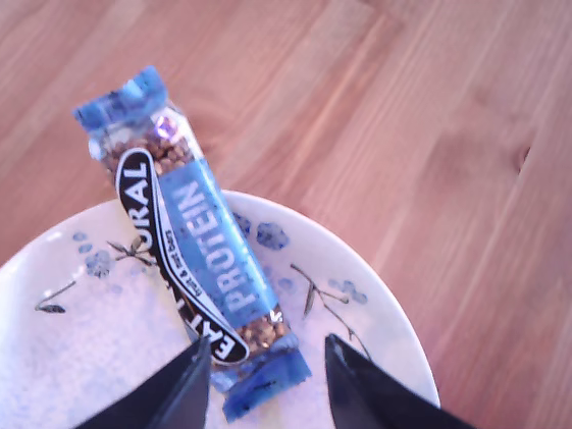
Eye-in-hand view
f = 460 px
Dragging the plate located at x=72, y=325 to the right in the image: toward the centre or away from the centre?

Toward the centre.

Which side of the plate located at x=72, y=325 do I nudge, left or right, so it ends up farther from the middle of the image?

Right.

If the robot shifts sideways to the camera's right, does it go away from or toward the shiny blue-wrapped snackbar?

Away from.

